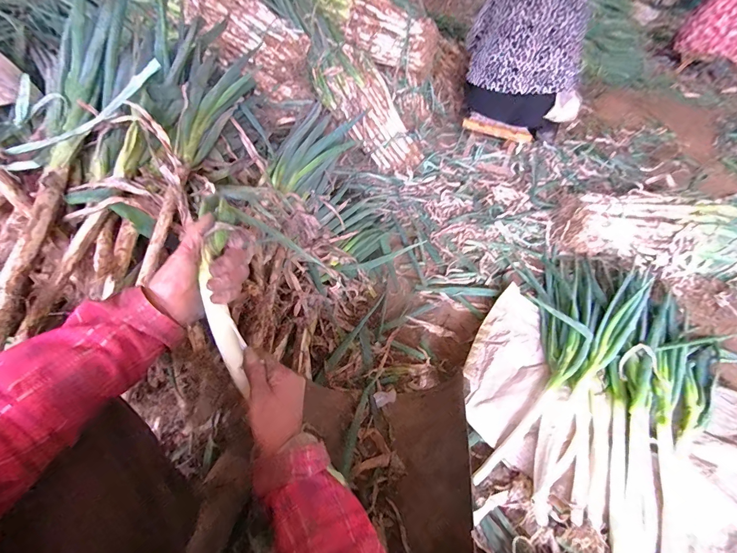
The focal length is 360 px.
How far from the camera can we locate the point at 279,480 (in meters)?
0.337

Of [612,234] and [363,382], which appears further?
[612,234]

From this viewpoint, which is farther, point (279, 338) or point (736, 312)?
point (736, 312)

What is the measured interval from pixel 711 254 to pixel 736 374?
408mm

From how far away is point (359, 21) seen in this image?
4.725ft

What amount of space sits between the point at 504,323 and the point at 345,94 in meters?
1.035

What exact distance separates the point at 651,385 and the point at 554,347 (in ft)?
0.734

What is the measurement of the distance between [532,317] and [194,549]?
37.46 inches

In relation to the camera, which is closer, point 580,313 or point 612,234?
point 580,313

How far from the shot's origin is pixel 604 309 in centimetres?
102.2

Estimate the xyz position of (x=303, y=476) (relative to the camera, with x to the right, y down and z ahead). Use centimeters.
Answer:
(-6.1, 18.8, 33.7)

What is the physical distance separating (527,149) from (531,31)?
43.6cm

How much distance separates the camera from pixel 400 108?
5.234ft

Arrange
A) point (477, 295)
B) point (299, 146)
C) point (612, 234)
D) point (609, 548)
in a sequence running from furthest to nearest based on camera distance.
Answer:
point (612, 234) > point (477, 295) > point (299, 146) > point (609, 548)

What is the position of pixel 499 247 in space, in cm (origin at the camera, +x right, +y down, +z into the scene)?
(44.9, -10.0, 122.9)

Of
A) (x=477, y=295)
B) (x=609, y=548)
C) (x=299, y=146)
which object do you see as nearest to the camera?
(x=609, y=548)

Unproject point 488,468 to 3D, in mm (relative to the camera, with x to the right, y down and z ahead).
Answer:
(259, 417, 773)

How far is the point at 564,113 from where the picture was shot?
1393 millimetres

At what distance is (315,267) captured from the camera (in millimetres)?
897

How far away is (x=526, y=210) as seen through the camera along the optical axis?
1.341 metres

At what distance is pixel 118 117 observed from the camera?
625 millimetres

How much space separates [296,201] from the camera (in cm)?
87.7

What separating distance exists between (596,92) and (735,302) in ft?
5.560
